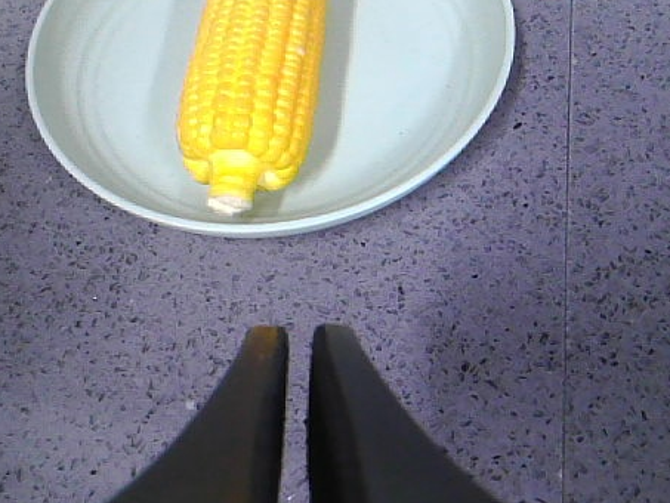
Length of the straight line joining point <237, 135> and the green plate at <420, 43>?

3.9 inches

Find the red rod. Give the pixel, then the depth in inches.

I can't find the red rod in this picture.

